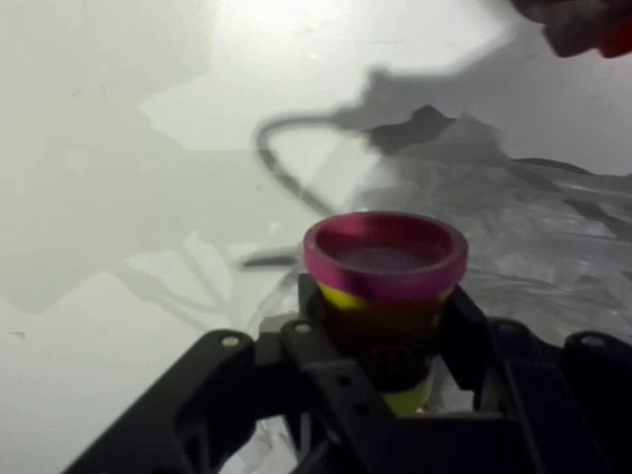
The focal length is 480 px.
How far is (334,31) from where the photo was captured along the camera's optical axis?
0.864 feet

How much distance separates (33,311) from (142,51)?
217 millimetres

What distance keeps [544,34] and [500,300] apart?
154 millimetres

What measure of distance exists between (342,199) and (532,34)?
13.3 centimetres

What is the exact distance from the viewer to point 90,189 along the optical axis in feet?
1.028

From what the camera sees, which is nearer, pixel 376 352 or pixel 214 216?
pixel 376 352

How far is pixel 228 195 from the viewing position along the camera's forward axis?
0.306 m

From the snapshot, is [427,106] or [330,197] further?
[330,197]

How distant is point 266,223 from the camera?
1.023 ft

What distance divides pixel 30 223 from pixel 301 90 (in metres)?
0.211

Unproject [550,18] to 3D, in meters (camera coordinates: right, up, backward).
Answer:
(0.118, 0.111, -0.253)

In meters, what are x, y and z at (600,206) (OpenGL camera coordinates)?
(0.141, 0.015, -0.249)

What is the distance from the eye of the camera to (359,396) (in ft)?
0.305

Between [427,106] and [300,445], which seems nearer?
[300,445]

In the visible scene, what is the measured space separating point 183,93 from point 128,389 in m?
0.240

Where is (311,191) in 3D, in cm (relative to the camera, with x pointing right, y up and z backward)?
(-0.3, 2.8, -30.0)

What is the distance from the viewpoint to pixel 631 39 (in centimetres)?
22.0

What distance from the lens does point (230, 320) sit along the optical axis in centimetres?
34.4

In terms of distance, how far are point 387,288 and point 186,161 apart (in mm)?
203

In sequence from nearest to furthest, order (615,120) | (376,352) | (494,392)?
(494,392) → (376,352) → (615,120)

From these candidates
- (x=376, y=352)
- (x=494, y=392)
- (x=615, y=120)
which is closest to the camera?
(x=494, y=392)

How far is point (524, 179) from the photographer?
0.808 ft

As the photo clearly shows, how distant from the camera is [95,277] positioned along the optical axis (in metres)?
0.340
